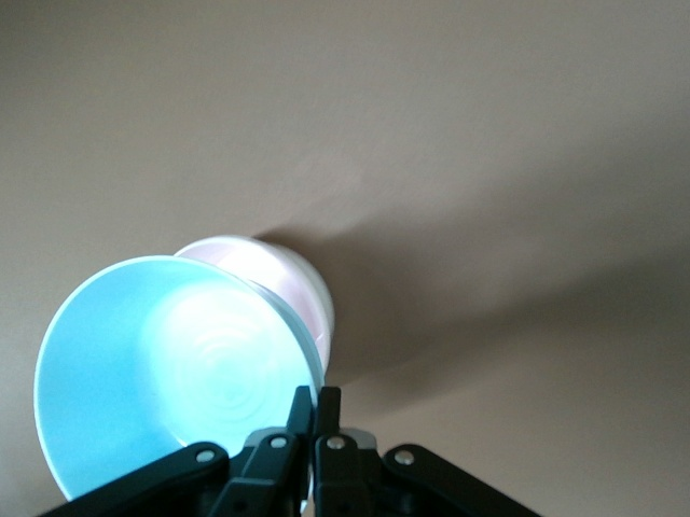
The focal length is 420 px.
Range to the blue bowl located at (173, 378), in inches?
About 7.9 in.
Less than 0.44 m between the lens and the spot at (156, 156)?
Yes
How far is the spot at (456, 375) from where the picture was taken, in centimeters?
Its depth is about 26.9 cm.
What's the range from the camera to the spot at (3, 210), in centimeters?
Close to 35.5 cm.
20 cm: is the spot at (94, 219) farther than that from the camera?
Yes
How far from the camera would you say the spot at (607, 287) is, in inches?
Approximately 9.3 in.
